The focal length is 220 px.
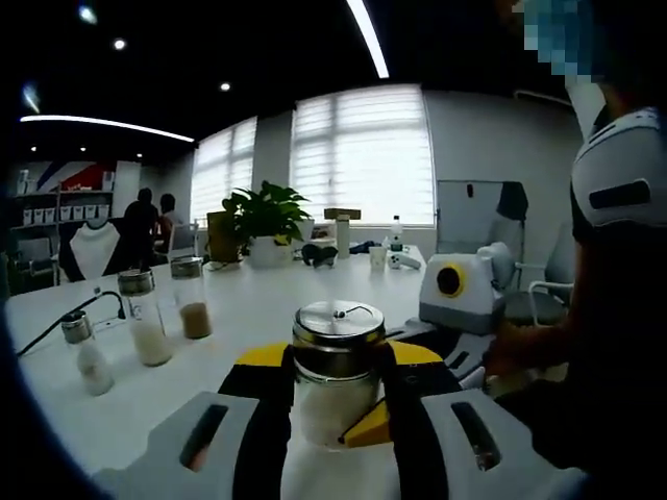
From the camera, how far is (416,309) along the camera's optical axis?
418 mm

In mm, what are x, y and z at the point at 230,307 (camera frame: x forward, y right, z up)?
(418, -236, -128)

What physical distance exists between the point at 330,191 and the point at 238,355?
2.376 m

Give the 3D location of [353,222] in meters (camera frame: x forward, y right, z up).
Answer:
(2.395, 0.145, 0.281)

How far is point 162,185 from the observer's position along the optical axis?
3.740m

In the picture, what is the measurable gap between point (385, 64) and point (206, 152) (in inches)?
130.53

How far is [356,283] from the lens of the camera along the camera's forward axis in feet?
2.106

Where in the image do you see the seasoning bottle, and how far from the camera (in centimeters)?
(336, 375), 8.3 centimeters

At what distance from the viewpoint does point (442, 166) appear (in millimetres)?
1937

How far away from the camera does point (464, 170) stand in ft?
6.067

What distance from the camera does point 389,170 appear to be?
87.81 inches

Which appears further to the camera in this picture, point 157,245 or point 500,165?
point 157,245

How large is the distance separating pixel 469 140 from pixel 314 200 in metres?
1.903

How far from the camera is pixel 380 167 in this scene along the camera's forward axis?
226.0 centimetres

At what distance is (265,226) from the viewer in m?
0.866

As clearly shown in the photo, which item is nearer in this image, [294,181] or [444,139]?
[444,139]

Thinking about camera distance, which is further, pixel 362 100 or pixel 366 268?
pixel 362 100

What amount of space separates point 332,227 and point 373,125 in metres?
1.328
